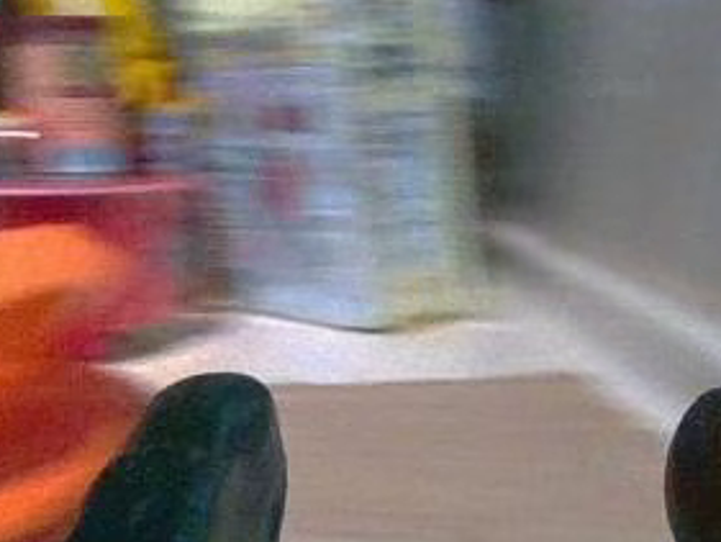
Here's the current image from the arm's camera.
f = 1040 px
Q1. Could you work out the distance between the pale boxy container at x=324, y=139 and pixel x=588, y=281, in metres? Just the number.
A1. 0.145

Q2. What is the depth value of the pale boxy container at x=324, y=139, in metres? Just the number.
A2. 0.511

Q3. Say whether pixel x=183, y=235 sits closer to the lens than pixel x=704, y=409 does.
A3. no

Q4. How far is pixel x=293, y=93 from where the picture was taken, in metres? Just the number.
A4. 0.519

Q5. pixel x=357, y=183 further than 1 m from cam
A5. no

Q6. I'd like the distance from the camera to pixel x=588, y=281. Use metres. Just the number.
A6. 0.491

Q7. i need the depth for pixel x=401, y=265
Use metres. Just the number.
A7. 0.535

